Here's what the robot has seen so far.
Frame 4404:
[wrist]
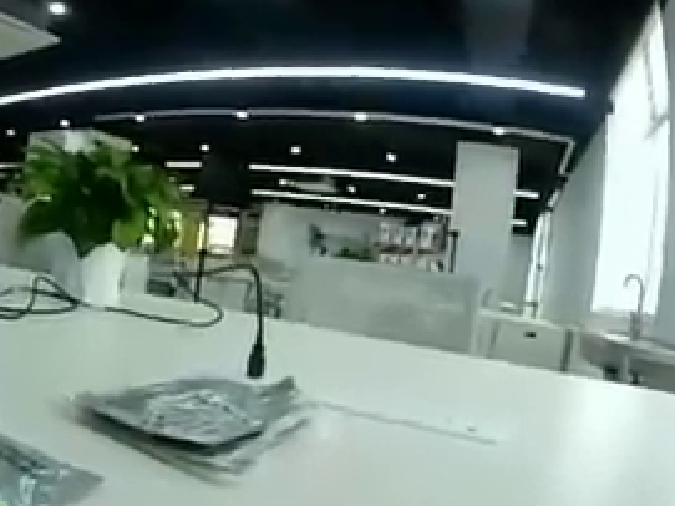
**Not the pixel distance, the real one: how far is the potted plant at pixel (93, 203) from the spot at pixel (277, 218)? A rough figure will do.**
4.4 m

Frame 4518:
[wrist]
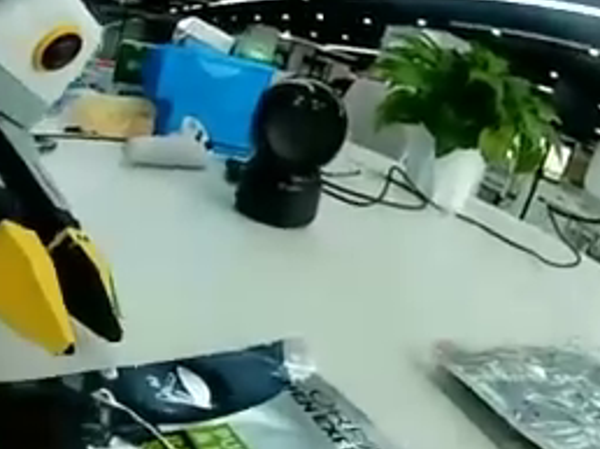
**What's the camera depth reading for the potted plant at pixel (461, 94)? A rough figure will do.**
0.8 m

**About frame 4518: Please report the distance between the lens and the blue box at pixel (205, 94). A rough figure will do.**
0.7 m

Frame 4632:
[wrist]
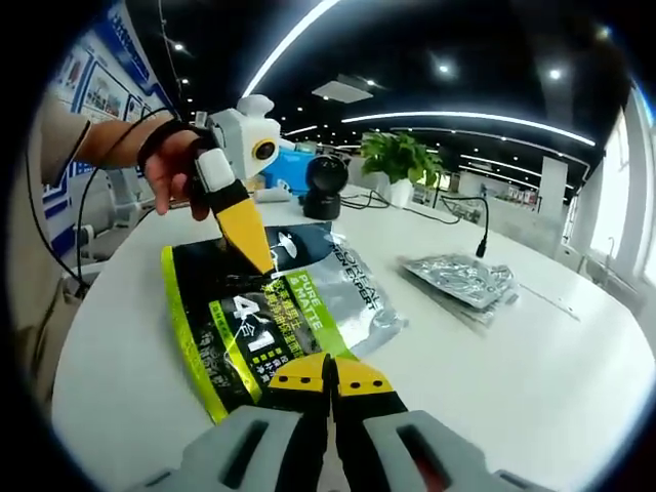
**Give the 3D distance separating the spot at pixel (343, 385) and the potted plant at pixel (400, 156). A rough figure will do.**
0.8 m

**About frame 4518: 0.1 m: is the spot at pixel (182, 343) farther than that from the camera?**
Yes

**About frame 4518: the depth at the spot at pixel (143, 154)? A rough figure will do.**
0.5 m

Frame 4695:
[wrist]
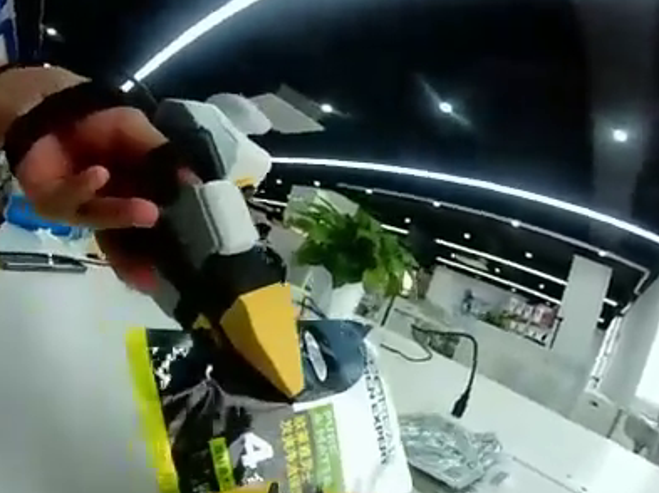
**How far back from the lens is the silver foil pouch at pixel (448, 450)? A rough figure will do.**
0.3 m

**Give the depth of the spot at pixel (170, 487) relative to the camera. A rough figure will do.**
0.1 m

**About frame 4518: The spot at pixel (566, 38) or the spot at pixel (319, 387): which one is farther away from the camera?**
The spot at pixel (566, 38)

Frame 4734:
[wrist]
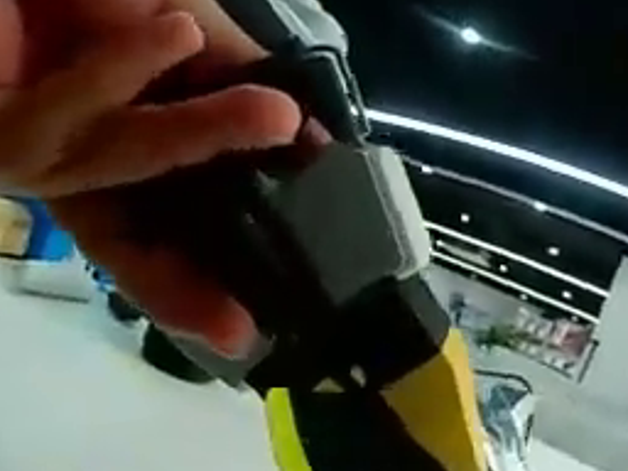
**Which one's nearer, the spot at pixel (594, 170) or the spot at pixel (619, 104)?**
The spot at pixel (619, 104)

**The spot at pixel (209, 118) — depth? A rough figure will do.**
0.1 m

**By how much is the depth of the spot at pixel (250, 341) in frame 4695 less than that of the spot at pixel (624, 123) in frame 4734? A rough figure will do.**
2.9 m

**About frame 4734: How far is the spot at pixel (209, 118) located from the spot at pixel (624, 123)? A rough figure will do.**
3.7 m

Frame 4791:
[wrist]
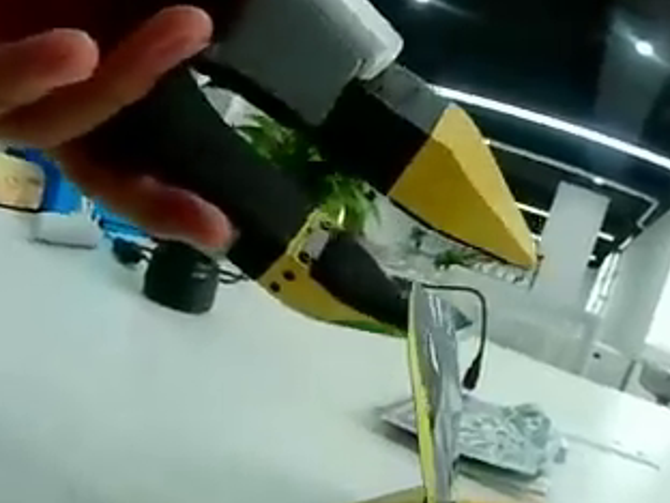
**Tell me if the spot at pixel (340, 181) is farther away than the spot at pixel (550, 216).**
No

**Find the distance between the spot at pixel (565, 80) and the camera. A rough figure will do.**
3.2 m

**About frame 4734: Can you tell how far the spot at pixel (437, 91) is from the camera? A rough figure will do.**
4.0 m

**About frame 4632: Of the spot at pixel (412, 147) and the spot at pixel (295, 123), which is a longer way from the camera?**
The spot at pixel (295, 123)

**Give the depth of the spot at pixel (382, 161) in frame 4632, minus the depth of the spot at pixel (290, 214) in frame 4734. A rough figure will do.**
0.7 m

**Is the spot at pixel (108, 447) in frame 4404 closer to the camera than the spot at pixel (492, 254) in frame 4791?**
No

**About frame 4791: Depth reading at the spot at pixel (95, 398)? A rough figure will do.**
0.2 m

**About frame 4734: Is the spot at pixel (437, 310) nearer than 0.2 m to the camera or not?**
Yes

